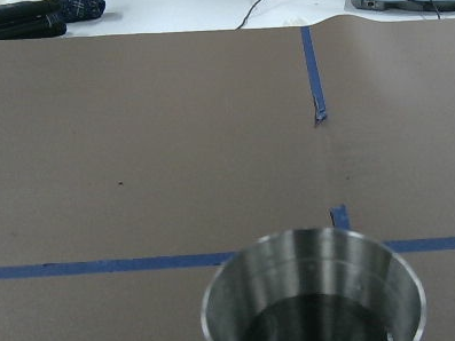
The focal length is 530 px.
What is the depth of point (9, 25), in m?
0.89
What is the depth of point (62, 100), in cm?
48.3
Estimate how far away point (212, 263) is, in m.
0.30
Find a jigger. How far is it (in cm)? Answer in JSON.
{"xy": [313, 317], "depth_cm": 14.5}
